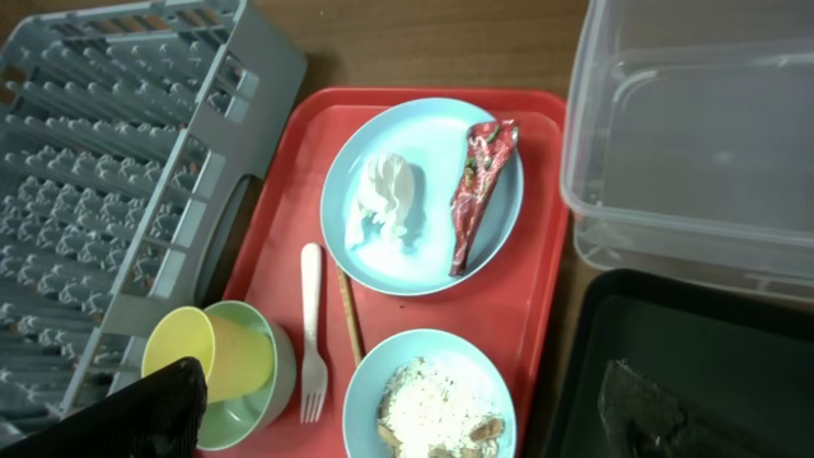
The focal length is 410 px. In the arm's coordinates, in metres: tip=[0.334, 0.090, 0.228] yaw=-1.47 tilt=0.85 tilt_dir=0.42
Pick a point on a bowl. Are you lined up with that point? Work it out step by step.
Bowl: pixel (427, 344)
Spot straight below the gripper: (505, 383)
Gap right in the image ≈ -0.054 m
Gap up in the image ≈ 0.027 m
Image right, in the arm's axes = (cos(yaw), sin(yaw)) = (cos(-1.47), sin(-1.47)) = (0.101, -0.995)
Image up, in the arm's axes = (-sin(yaw), cos(yaw)) = (0.995, 0.101)
Move = gap right × image right + gap up × image up = -0.054 × (0.101, -0.995) + 0.027 × (0.995, 0.101) = (0.021, 0.056) m
New position = tip + move = (0.334, 0.090) + (0.021, 0.056) = (0.355, 0.146) m
Length of the move = √(0.021² + 0.056²) = 0.060 m
Lined up (within 0.02 m)? 0.060 ≥ 0.02, so no
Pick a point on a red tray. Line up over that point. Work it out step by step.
Red tray: pixel (492, 309)
Spot straight below the gripper: (505, 383)
Gap right in the image ≈ -0.010 m
Gap up in the image ≈ 0.054 m
Image right, in the arm's axes = (cos(yaw), sin(yaw)) = (cos(-1.47), sin(-1.47)) = (0.101, -0.995)
Image up, in the arm's axes = (-sin(yaw), cos(yaw)) = (0.995, 0.101)
Move = gap right × image right + gap up × image up = -0.010 × (0.101, -0.995) + 0.054 × (0.995, 0.101) = (0.053, 0.015) m
New position = tip + move = (0.334, 0.090) + (0.053, 0.015) = (0.387, 0.105) m
Length of the move = √(0.053² + 0.015²) = 0.055 m
Lined up before the move (within 0.02 m)? 0.055 ≥ 0.02, so no
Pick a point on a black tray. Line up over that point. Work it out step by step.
Black tray: pixel (716, 344)
Spot straight below the gripper: (505, 383)
Gap right in the image ≈ 0.133 m
Gap up in the image ≈ 0.024 m
Image right, in the arm's axes = (cos(yaw), sin(yaw)) = (cos(-1.47), sin(-1.47)) = (0.101, -0.995)
Image up, in the arm's axes = (-sin(yaw), cos(yaw)) = (0.995, 0.101)
Move = gap right × image right + gap up × image up = 0.133 × (0.101, -0.995) + 0.024 × (0.995, 0.101) = (0.037, -0.130) m
New position = tip + move = (0.334, 0.090) + (0.037, -0.130) = (0.371, -0.040) m
Length of the move = √(0.037² + (-0.130)²) = 0.135 m
Lined up before the move (within 0.02 m)? 0.135 ≥ 0.02, so no
